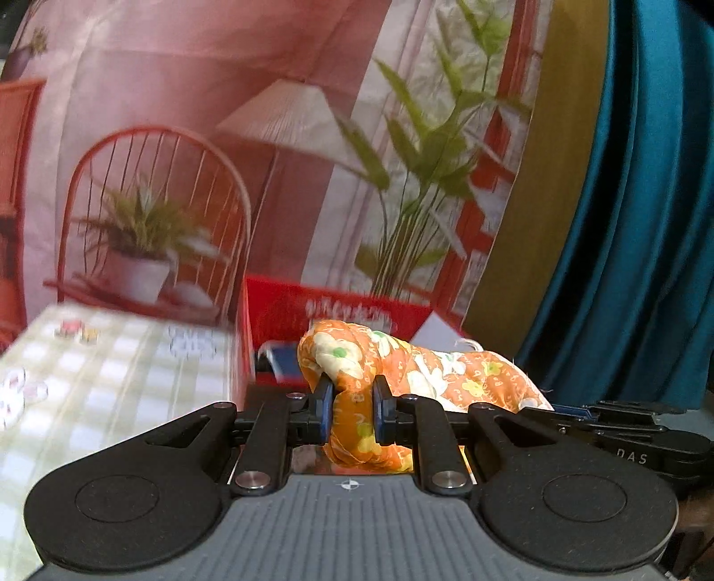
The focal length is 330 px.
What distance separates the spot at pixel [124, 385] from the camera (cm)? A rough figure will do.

I'd estimate 32 cm.

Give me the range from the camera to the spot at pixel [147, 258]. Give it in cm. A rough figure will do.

55 cm, roughly.

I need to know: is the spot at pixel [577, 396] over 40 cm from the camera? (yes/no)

Yes

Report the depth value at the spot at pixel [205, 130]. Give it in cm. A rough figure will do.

Maybe 49 cm.

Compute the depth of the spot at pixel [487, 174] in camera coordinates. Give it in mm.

Somewhere near 629 mm.

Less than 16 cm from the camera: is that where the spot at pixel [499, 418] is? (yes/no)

Yes

